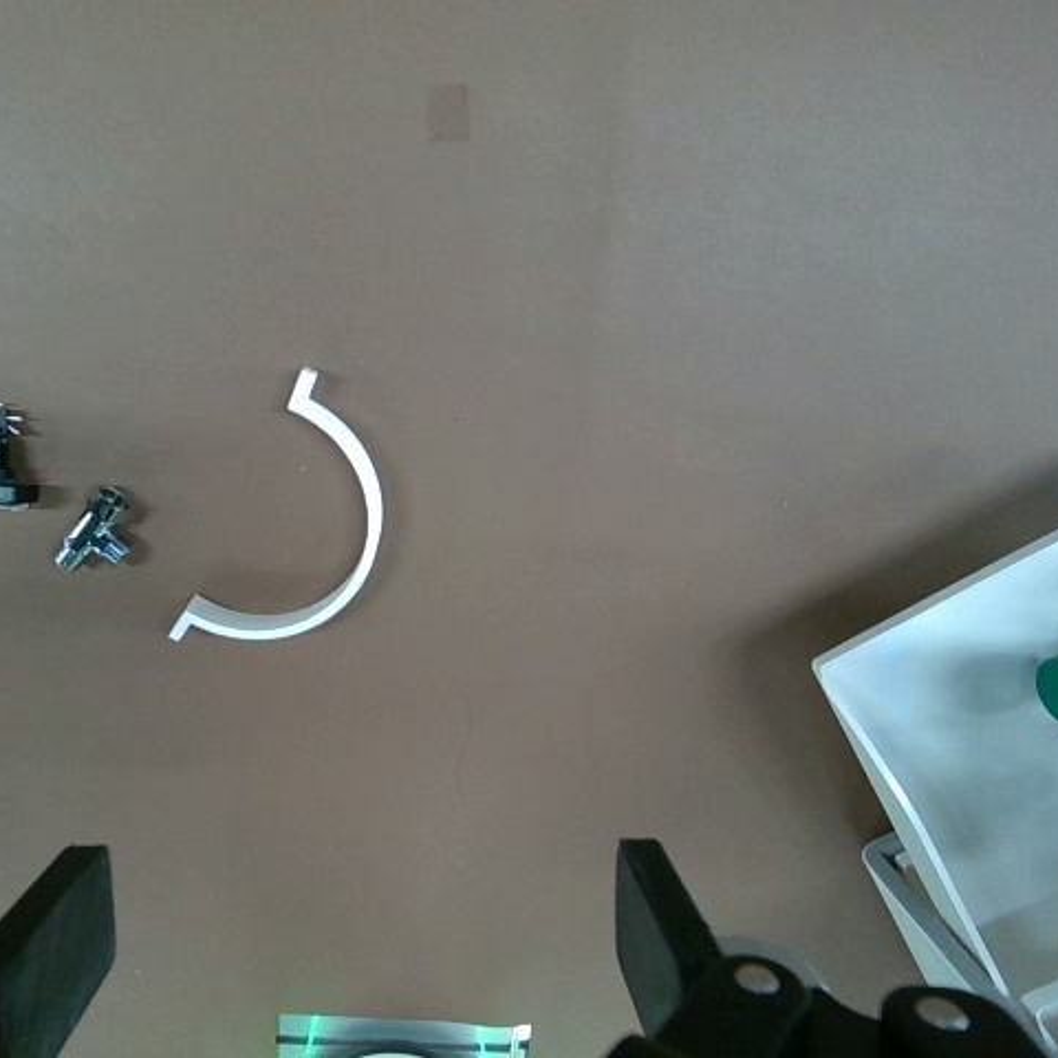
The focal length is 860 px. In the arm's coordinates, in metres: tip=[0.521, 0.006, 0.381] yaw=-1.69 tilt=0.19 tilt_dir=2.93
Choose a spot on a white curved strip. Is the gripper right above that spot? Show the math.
White curved strip: pixel (203, 616)
Spot straight below the gripper: (417, 463)
Offset right in the image ≈ -0.141 m
Offset up in the image ≈ -0.095 m
Image right, in the arm's axes = (cos(yaw), sin(yaw)) = (cos(-1.69), sin(-1.69)) = (-0.119, -0.993)
Image up, in the arm's axes = (-sin(yaw), cos(yaw)) = (0.993, -0.119)
Move = offset right · image right + offset up · image up = -0.141 · (-0.119, -0.993) + (-0.095) · (0.993, -0.119) = (-0.078, 0.151) m
Goal = tip + move = (0.521, 0.006) + (-0.078, 0.151) = (0.443, 0.157) m
Distance to move = √((-0.078)² + 0.151²) = 0.170 m
Lined up (within 0.02 m)? 0.170 ≥ 0.02, so no
